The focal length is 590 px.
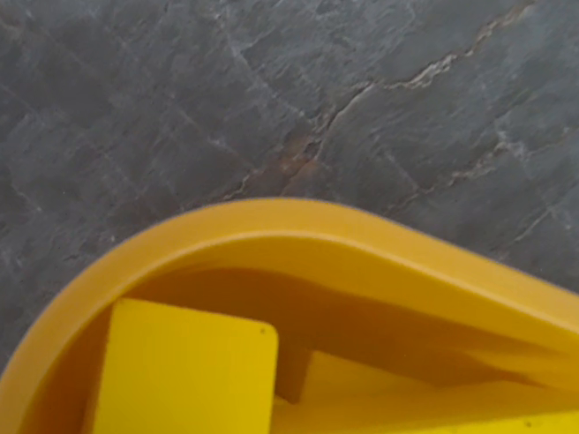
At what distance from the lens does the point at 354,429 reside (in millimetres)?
108

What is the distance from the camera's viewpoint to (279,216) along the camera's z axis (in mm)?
99

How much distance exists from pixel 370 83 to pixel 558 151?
5.6cm

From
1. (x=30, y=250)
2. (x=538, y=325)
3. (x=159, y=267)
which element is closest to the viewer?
(x=159, y=267)

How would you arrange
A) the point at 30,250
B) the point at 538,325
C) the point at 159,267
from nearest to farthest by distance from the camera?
the point at 159,267, the point at 538,325, the point at 30,250

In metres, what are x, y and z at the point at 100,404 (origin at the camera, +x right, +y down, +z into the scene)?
(-0.032, 0.030, 0.095)

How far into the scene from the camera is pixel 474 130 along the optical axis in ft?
0.616

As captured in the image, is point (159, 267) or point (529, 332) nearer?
point (159, 267)

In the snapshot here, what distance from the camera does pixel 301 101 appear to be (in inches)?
6.81

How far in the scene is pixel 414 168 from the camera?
0.182m

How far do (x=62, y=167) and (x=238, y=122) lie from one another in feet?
0.158

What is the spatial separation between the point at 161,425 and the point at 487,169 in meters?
0.124

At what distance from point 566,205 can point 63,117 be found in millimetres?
140

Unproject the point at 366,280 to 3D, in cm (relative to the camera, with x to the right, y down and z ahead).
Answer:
(1.3, 1.1, 11.3)

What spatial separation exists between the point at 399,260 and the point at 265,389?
0.029 metres

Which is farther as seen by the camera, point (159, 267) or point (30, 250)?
point (30, 250)

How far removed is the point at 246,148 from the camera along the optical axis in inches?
6.58

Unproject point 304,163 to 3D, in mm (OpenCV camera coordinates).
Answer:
(2, -12, 172)

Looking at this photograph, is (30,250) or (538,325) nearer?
(538,325)

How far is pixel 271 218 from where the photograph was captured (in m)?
0.099

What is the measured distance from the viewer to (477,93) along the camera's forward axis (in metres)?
0.189

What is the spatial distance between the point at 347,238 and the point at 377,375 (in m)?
0.049

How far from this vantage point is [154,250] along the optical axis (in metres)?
0.092
